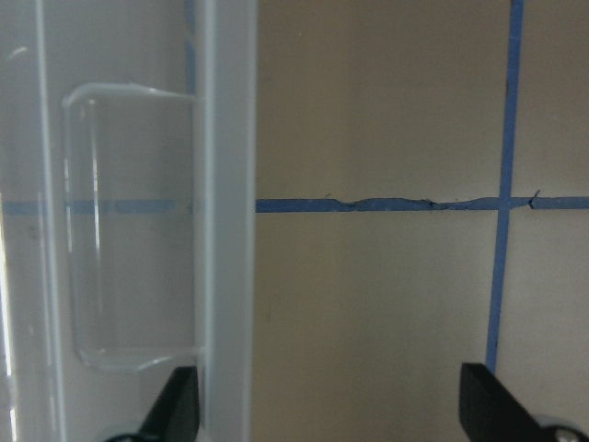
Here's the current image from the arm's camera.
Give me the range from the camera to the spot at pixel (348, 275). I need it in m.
0.332 m
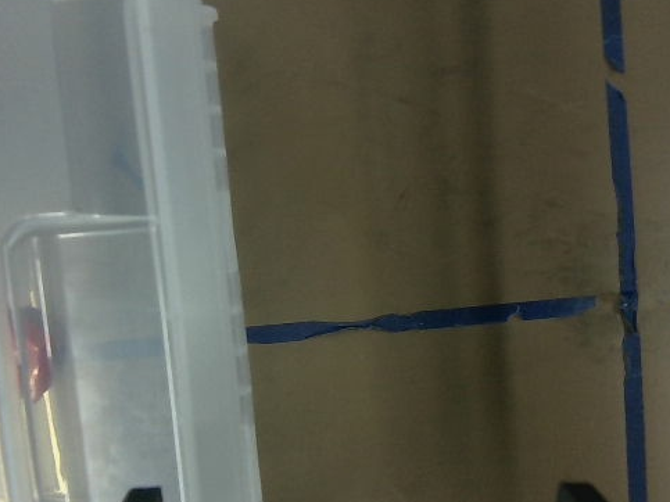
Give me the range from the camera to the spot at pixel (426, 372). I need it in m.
0.342 m
